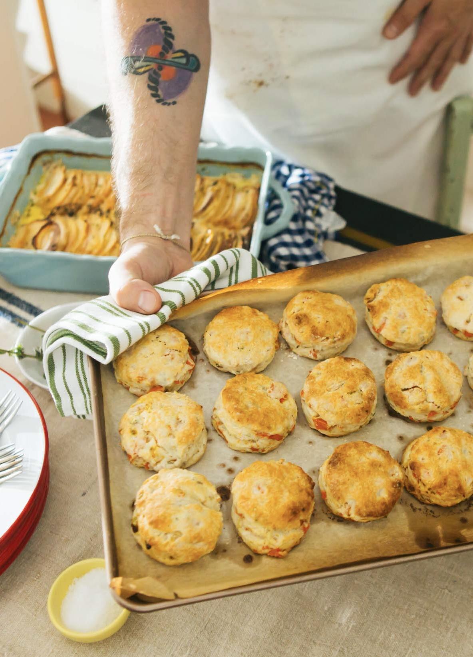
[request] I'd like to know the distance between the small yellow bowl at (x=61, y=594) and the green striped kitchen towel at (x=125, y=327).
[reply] Around 9.3 inches.
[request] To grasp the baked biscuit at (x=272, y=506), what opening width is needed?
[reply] Around 2.6 inches.
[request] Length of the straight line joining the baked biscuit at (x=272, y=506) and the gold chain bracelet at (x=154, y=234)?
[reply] Around 12.4 inches.
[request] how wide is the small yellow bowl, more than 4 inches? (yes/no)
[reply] No.
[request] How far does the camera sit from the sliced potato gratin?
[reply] Around 43.6 inches.
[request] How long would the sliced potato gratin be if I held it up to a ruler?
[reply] Around 11.4 inches.
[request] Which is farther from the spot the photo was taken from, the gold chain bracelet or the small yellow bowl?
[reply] The gold chain bracelet.
